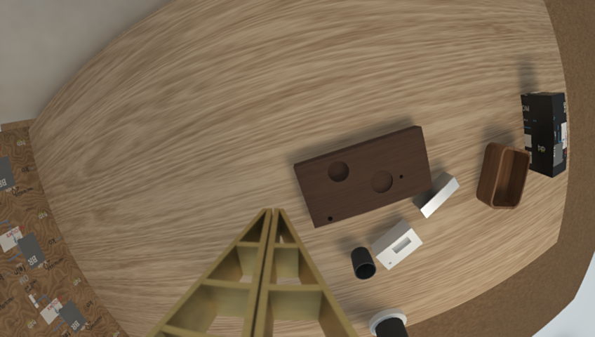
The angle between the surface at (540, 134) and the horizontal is 90 degrees.
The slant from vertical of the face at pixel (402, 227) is 0 degrees.
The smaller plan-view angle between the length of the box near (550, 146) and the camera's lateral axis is 74 degrees.
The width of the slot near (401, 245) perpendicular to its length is 1.7cm.
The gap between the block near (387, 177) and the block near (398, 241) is 4.9cm.
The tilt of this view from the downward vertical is 14 degrees.
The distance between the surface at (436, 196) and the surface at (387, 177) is 9.1cm.
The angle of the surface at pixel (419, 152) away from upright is 90 degrees.
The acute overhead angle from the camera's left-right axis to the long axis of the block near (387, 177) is 19 degrees.
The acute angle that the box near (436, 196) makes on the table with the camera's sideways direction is 44 degrees.
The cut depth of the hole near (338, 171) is 1.2cm.
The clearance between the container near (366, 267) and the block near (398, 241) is 0.7cm.
